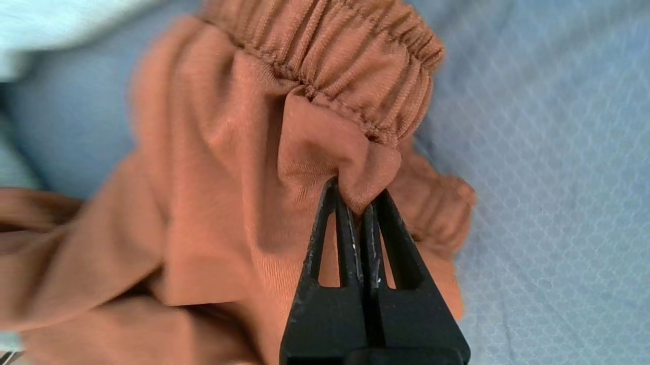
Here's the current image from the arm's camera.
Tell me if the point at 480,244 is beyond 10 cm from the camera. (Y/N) Y
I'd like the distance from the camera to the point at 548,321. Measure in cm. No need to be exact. 20 cm
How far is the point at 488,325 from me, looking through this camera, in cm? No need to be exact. 21 cm
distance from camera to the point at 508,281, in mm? 198 mm
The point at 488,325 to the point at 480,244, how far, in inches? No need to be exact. 2 in
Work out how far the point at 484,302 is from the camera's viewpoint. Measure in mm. 205 mm
